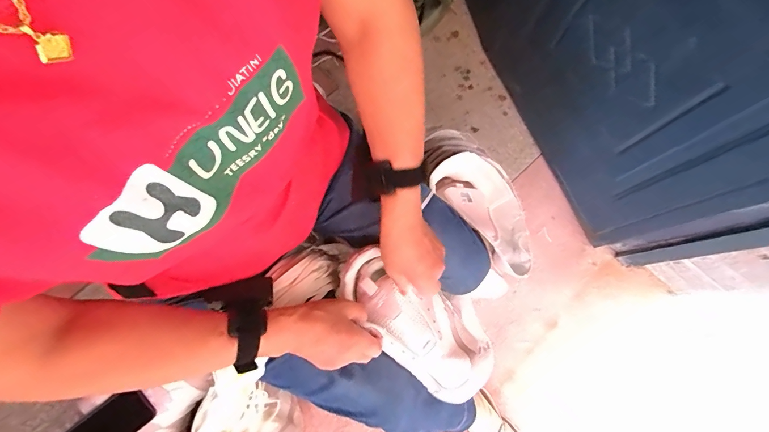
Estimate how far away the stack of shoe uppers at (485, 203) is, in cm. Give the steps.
Edges: (427, 136), (532, 263)
True size ≈ 28.2 cm
Size in the image = √((532 − 427)² + (263 − 136)²) = 165 px
Focal length ≈ 340 px
Distance from the camera = focal length × true size ÷ size in the image = 340 × 28.2 ÷ 165 = 58.1 cm
